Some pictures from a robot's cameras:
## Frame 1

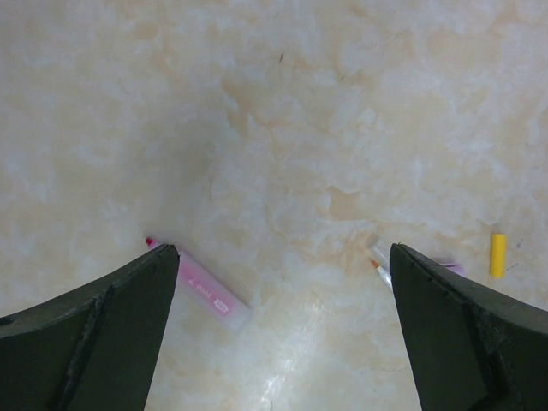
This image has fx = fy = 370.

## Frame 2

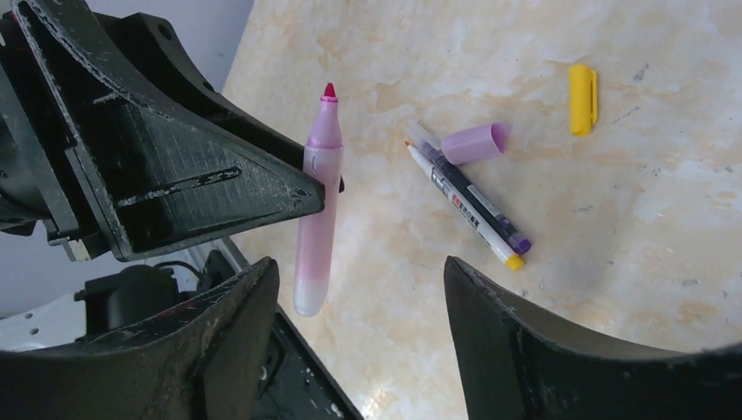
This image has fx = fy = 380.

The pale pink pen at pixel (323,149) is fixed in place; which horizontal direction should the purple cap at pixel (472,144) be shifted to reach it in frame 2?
left
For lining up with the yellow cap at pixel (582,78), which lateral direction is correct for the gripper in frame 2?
right
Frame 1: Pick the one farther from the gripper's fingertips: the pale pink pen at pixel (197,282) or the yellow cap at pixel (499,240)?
the yellow cap
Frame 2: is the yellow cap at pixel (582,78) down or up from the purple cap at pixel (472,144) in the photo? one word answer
up
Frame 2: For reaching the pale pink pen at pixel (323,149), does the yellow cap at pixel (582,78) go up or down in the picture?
down
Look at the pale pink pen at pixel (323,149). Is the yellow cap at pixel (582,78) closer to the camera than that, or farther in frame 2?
farther
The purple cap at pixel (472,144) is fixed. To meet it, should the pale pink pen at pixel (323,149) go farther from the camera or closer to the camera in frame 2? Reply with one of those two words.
farther
